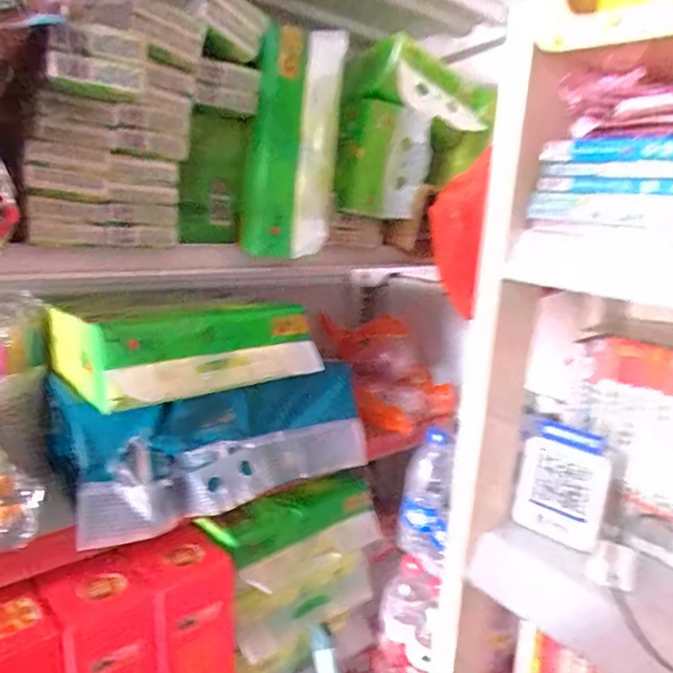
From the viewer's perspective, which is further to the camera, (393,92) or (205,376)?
(393,92)

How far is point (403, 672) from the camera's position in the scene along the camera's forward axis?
2.912ft

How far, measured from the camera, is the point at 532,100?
542 mm

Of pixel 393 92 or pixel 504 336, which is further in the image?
pixel 393 92

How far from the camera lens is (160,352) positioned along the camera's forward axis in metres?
0.622

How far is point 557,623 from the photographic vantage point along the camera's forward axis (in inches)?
23.46

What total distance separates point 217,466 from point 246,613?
9.20 inches

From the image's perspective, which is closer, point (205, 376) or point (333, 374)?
point (205, 376)

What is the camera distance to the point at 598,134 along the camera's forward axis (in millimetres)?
516

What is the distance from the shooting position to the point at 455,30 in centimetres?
104.6

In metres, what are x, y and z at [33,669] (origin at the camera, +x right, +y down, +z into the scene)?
(-0.307, 0.337, 0.569)

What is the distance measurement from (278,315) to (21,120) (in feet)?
1.118

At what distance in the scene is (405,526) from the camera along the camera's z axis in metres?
0.869

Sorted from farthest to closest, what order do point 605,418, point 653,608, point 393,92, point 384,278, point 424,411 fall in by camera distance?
1. point 384,278
2. point 424,411
3. point 393,92
4. point 605,418
5. point 653,608

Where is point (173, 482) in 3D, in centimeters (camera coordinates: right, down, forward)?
(-19.1, 17.2, 66.0)

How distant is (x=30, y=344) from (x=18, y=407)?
0.086 m

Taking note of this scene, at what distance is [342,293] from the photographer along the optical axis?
4.179 ft

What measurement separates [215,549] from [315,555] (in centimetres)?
16.3

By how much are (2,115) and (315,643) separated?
796mm

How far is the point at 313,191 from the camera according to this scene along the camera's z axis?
70.9 centimetres

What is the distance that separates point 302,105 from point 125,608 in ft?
2.062

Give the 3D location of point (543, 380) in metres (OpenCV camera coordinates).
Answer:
(0.359, 0.077, 0.975)

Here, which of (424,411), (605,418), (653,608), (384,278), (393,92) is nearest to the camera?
(653,608)
